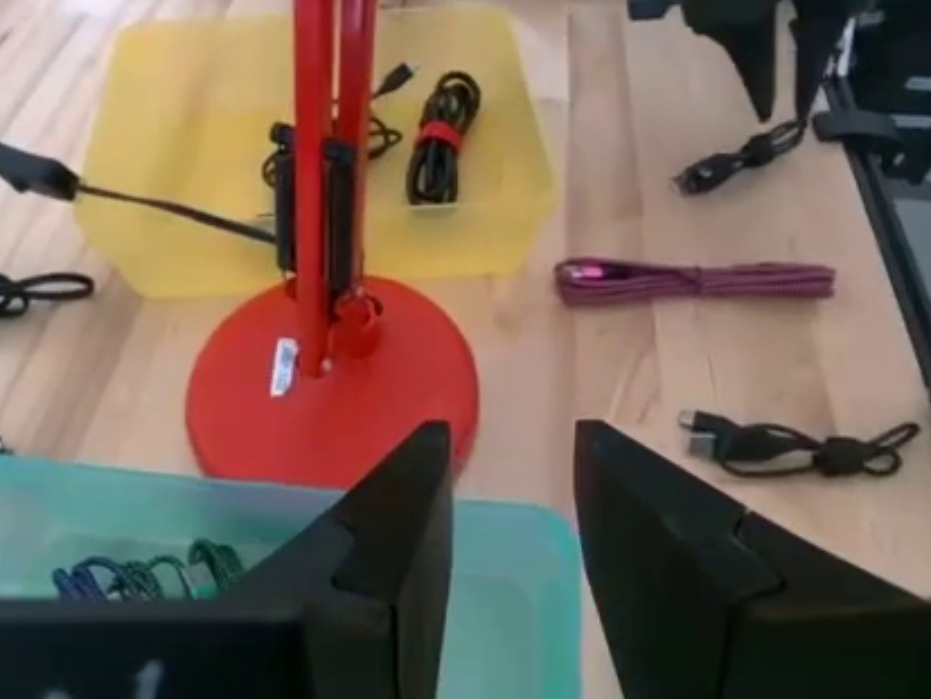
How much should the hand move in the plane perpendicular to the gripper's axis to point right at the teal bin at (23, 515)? 8 in to the left, 5 in down.
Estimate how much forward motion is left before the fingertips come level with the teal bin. 7 in.
